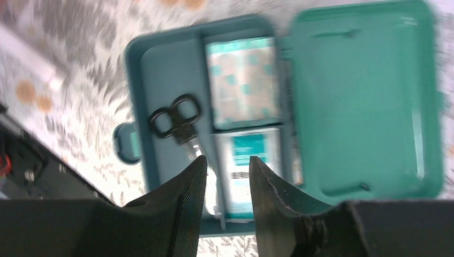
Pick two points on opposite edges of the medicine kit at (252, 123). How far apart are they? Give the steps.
Physical size ≈ 44.4 cm
Endpoints: (114, 137), (439, 105)
Size in pixels = √((439 - 114)² + (137 - 105)²) = 327 px
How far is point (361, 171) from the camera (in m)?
0.27
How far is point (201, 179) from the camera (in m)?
0.12
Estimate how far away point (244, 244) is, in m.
0.38
